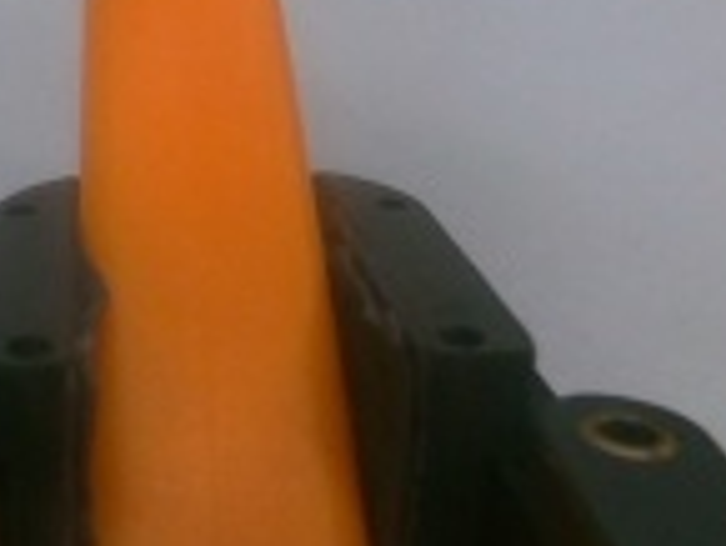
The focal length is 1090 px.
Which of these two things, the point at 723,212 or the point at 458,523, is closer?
the point at 458,523

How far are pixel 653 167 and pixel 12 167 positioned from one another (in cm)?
11.5

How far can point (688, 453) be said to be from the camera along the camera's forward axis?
0.074 m

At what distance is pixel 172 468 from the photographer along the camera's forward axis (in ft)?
0.254

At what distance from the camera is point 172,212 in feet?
0.267

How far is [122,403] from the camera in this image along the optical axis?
0.080 metres

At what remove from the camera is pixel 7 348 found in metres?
0.074

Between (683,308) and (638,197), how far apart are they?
0.073ft

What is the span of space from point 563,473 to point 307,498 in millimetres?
18

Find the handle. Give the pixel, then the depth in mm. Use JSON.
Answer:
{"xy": [202, 107], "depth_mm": 85}

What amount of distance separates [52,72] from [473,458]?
136mm

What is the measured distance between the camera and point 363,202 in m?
0.100

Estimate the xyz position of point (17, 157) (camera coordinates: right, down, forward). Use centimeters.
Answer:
(-5.8, -1.9, 17.7)

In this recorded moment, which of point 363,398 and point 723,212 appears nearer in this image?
point 363,398

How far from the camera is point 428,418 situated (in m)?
0.077

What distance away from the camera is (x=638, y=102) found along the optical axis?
221mm

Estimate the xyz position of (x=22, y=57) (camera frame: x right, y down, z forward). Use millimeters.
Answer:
(-62, -39, 189)
